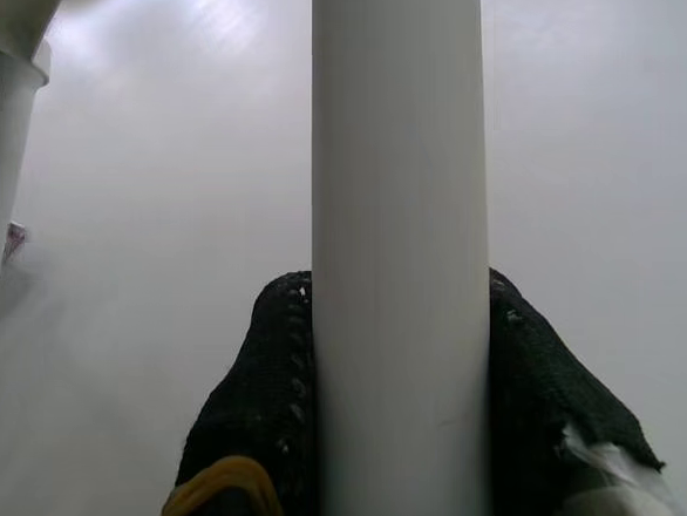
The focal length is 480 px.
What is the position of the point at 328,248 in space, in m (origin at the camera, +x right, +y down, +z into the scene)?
(-0.002, -0.001, 0.069)

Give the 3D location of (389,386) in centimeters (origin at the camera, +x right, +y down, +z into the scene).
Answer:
(0.6, 1.8, 6.5)

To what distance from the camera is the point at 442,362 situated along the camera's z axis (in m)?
0.066

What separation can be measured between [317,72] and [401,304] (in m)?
0.037

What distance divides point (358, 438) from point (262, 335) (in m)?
0.020

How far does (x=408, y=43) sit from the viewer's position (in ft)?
0.213

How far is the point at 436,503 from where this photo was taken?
0.209 feet

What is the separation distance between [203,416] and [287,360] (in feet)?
0.042

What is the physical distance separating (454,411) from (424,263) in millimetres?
21

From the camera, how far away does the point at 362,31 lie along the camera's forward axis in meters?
0.066

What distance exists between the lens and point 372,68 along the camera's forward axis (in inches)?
2.59

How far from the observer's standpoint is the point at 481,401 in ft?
0.224

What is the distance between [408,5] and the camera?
6.5 centimetres

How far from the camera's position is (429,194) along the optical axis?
0.216 ft

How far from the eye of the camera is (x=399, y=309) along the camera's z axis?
0.065 m

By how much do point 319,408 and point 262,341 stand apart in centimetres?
1.3

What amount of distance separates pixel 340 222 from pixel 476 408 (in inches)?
1.30

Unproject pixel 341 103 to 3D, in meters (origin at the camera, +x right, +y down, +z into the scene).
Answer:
(0.000, -0.022, 0.068)
